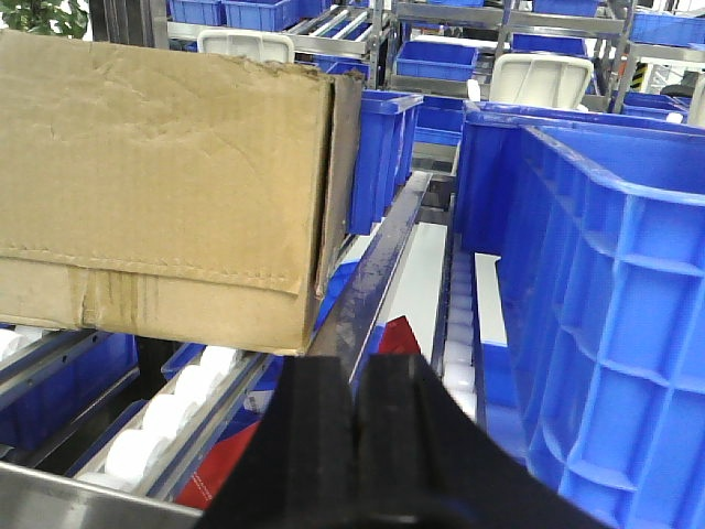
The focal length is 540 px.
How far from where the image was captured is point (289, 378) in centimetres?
10.3

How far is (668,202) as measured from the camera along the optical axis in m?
0.217

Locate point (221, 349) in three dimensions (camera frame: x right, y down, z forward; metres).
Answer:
(-0.094, 0.076, 0.393)

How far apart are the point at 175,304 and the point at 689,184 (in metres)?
0.524

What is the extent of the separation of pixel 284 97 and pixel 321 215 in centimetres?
8.1

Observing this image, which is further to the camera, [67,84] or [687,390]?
[67,84]

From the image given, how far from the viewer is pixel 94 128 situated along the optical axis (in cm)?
34.6

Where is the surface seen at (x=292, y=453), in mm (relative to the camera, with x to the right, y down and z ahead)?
(-9, 31, 81)

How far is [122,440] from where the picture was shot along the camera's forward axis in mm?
303

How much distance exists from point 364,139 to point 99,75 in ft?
1.186

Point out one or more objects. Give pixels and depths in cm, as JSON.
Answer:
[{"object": "blue bin", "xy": [617, 297], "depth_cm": 23.5}]

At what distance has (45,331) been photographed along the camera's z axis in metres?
0.418

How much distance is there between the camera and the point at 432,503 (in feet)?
0.223

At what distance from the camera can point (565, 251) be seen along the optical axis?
11.83 inches

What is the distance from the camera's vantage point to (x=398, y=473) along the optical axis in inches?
3.05

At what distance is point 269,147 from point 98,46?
0.121m

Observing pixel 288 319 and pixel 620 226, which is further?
pixel 288 319

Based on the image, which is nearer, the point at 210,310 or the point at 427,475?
the point at 427,475
